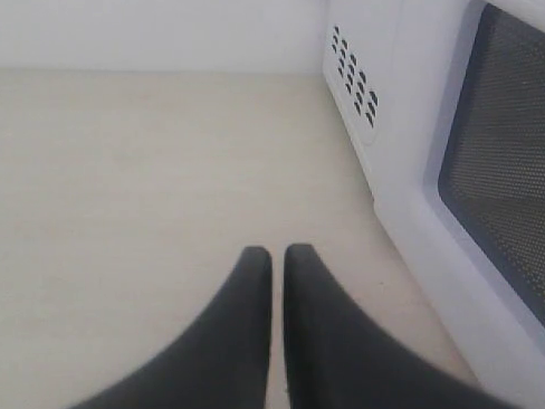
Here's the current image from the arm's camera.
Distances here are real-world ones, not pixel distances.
distance from point (336, 36) to point (494, 334) is roughly thirty-five centimetres
Point (341, 393) has a depth from the camera of six centimetres.
Measured from the camera, point (230, 158) is forty-eight centimetres away.
Of point (133, 396) and point (60, 406), the lower depth value goes to point (133, 396).
From the viewpoint of this photo, point (494, 334) is twenty-seven centimetres away.
Point (336, 36) has a depth from the camera of fifty-three centimetres.
